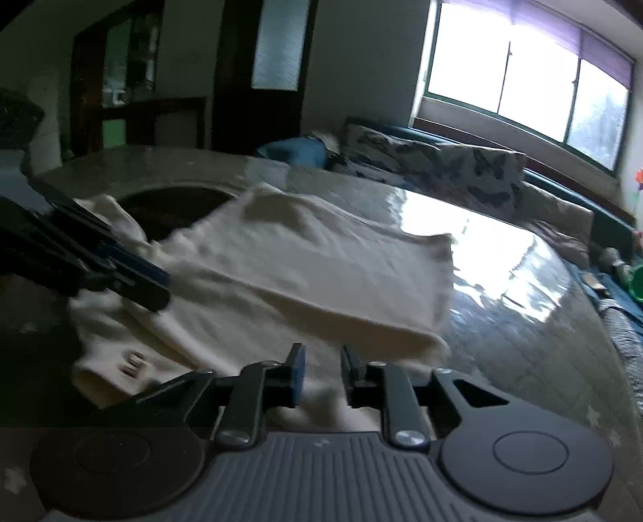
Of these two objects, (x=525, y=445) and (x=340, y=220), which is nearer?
(x=525, y=445)

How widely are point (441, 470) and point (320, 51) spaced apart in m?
2.308

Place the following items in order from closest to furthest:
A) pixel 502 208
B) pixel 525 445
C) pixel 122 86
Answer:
pixel 525 445, pixel 502 208, pixel 122 86

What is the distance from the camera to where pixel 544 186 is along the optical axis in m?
1.481

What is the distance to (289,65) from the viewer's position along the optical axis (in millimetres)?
2296

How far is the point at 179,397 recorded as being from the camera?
7.9cm

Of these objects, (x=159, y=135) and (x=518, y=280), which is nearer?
(x=518, y=280)

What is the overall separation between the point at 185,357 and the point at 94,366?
0.191ft

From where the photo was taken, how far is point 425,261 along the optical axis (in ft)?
0.998

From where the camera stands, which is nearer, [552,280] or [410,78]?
[552,280]

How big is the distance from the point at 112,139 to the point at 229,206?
4350mm

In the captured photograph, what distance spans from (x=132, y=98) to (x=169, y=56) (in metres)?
0.586

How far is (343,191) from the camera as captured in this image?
483 millimetres

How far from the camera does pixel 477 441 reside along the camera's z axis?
0.049 metres

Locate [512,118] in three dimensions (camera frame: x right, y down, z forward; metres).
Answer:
(1.691, -1.411, 1.959)

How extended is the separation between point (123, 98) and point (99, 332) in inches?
115.66

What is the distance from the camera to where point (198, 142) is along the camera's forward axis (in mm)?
2359

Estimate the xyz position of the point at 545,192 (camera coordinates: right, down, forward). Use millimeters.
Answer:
(1406, -533, 1423)

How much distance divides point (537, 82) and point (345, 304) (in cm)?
295.2

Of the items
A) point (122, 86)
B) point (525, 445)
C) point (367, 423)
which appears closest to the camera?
point (525, 445)

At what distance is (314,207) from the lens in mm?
355

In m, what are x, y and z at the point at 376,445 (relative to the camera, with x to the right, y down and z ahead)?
(0.011, 0.033, 0.052)

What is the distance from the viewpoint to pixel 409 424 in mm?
61
